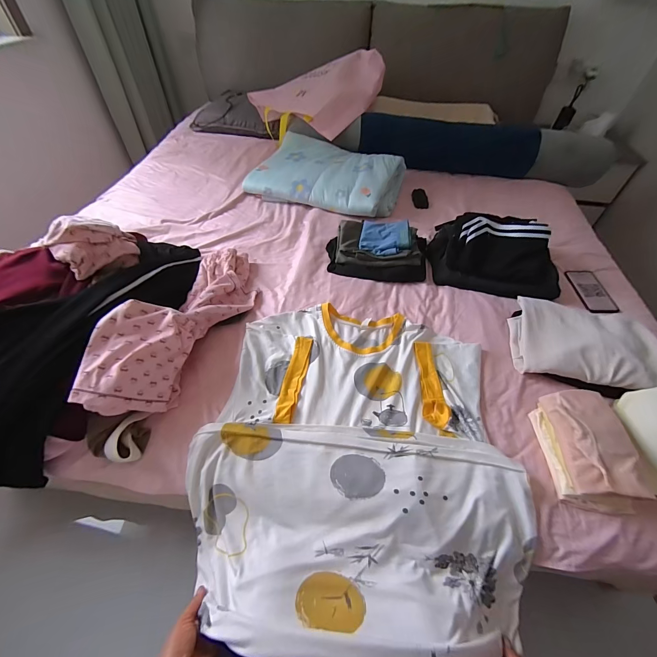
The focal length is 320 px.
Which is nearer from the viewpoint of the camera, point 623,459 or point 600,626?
point 623,459

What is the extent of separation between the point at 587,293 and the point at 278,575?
1.010 m

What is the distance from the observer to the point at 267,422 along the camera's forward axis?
601 millimetres

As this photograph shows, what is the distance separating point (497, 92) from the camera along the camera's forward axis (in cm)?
153.8

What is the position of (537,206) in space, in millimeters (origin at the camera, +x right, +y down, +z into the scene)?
(733, -429, 1107)

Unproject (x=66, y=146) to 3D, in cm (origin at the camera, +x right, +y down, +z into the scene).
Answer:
(-120.3, -83.4, 144.7)

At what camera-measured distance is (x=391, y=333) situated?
29.66 inches

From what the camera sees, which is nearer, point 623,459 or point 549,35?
point 623,459

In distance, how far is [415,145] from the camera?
1.320m

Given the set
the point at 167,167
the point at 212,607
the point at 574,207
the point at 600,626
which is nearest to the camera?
the point at 212,607

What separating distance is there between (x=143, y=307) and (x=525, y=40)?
192.5cm

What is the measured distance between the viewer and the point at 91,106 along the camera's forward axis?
4.883 ft

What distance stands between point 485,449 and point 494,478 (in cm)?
4.9

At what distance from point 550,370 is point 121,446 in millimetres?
848

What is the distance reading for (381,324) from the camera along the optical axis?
773 mm

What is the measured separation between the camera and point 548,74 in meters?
1.477

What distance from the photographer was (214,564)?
50.9 centimetres

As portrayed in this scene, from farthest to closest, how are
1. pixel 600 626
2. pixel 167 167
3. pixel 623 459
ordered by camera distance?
pixel 167 167
pixel 600 626
pixel 623 459

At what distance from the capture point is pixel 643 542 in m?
0.518

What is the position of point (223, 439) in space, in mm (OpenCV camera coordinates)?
(-193, 205, 580)

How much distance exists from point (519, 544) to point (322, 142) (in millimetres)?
1344

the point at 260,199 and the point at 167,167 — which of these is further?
the point at 167,167

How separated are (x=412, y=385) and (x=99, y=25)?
2001 mm
